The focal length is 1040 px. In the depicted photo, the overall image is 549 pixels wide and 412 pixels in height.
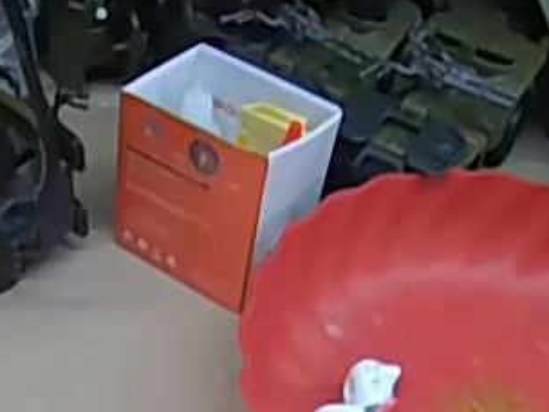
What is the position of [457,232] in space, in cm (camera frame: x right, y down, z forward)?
(9.5, 1.3, 54.8)

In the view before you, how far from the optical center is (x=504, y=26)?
67.3cm

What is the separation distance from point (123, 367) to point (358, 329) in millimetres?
117

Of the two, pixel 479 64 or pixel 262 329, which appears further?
pixel 479 64

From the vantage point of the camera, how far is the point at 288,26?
22.81 inches

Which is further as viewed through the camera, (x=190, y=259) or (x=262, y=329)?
(x=190, y=259)

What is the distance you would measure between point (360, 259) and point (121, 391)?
0.137 meters

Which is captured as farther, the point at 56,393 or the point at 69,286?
the point at 69,286

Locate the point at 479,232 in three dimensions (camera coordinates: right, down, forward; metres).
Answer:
(0.107, 0.013, 0.549)

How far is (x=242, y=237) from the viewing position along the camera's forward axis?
19.73 inches

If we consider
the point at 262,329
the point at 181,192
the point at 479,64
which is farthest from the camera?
the point at 479,64

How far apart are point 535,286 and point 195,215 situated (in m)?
0.180

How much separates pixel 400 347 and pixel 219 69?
6.60 inches

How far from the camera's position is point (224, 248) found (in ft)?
1.673

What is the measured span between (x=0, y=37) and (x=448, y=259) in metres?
0.298

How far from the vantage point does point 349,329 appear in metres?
0.517

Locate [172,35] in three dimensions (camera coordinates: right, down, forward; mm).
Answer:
(-63, -106, 640)

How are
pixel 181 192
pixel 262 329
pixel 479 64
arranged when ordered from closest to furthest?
pixel 262 329 < pixel 181 192 < pixel 479 64

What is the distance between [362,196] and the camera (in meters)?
0.521

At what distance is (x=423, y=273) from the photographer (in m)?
0.544

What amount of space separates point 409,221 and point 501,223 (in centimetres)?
4.9

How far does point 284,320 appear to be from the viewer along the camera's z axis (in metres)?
0.503

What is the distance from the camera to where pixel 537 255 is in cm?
54.7
